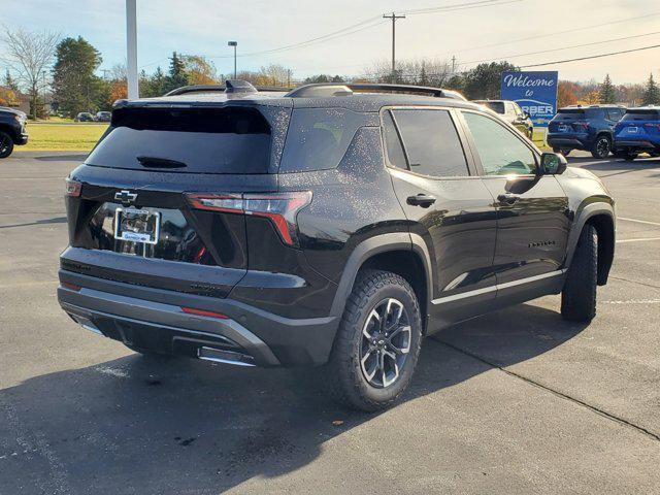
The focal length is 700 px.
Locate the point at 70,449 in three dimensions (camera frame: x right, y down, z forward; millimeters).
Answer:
(-1296, 1008, 3477)

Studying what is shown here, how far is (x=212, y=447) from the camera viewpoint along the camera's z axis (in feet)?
11.6

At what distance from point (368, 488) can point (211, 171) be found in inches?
66.3

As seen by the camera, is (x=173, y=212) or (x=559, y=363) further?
(x=559, y=363)

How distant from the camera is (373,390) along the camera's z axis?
3.89 metres

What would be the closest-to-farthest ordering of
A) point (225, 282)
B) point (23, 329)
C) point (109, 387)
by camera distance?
point (225, 282) → point (109, 387) → point (23, 329)

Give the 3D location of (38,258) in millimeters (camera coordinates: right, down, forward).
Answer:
(-3331, 124, 7953)

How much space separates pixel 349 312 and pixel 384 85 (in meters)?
1.59

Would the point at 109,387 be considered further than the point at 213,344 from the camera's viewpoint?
Yes

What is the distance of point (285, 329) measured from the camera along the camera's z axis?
3.41m

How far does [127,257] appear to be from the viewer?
3.65 metres

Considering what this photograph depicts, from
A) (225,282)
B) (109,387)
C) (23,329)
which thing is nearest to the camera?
(225,282)

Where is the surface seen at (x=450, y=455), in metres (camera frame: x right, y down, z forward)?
(0.60, 1.04, 3.47)

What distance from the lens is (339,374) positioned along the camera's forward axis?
12.1ft

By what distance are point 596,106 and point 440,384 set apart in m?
23.7

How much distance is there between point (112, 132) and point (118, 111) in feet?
0.42

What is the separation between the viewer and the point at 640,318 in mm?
5906

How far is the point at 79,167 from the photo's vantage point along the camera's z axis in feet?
13.2

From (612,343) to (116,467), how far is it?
3.71m

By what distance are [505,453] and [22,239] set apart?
7431mm

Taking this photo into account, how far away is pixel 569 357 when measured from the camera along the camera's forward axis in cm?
496

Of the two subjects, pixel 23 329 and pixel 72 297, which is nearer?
pixel 72 297

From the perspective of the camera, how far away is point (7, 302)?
610cm
